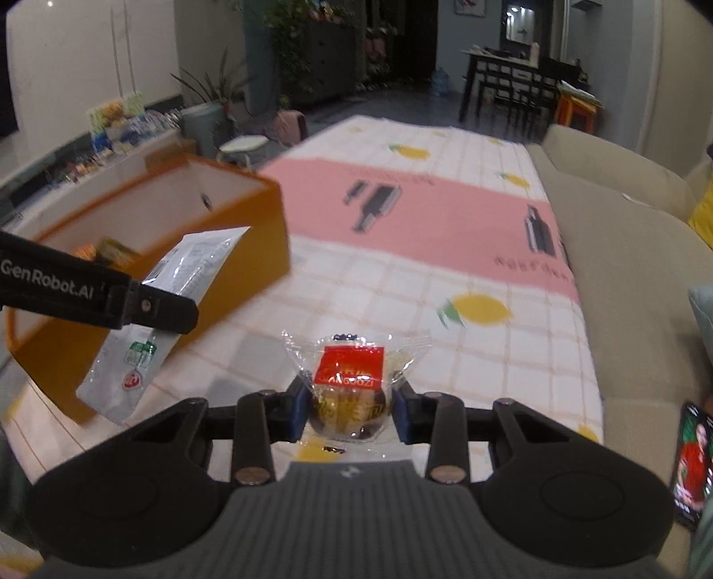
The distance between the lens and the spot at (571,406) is 23.4 cm.
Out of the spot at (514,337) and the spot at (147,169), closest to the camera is the spot at (514,337).
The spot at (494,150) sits 73.9 cm from the camera.
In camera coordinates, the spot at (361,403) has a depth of 11.3 cm.
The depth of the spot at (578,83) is 192.7 cm.
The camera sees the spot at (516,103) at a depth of 300.8 cm.
